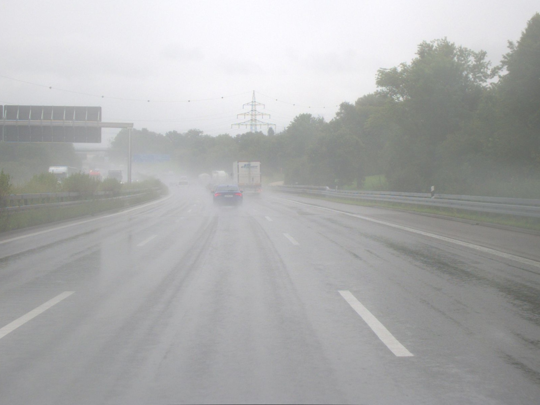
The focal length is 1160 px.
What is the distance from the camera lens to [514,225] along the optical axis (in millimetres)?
36637

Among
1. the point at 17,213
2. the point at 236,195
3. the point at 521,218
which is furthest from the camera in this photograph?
the point at 236,195

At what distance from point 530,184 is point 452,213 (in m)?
13.6

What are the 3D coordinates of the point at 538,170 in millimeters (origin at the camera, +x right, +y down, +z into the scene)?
(15114, -1808, 65307)

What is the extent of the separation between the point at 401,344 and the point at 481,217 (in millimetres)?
31680

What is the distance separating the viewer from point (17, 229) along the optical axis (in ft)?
118

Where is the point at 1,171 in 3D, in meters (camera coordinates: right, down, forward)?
(-8.49, -0.98, 36.47)

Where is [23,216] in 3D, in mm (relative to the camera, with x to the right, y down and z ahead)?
(-7750, 443, 36229)

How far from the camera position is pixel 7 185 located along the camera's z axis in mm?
36621

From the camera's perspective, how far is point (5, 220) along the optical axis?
34.3 meters

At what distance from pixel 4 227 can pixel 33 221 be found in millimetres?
4399

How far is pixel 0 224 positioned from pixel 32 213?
6061 mm

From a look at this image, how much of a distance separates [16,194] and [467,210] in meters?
19.1

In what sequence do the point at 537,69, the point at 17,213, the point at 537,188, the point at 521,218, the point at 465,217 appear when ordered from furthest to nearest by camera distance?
1. the point at 537,69
2. the point at 537,188
3. the point at 465,217
4. the point at 521,218
5. the point at 17,213

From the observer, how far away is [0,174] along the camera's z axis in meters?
36.3

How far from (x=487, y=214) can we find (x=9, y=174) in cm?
1773

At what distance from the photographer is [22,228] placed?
36893 millimetres

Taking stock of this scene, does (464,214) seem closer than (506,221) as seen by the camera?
No

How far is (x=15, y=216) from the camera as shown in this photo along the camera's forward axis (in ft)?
119

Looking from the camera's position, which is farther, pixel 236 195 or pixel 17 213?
pixel 236 195

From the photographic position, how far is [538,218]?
36174 mm

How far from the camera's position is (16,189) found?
3664cm
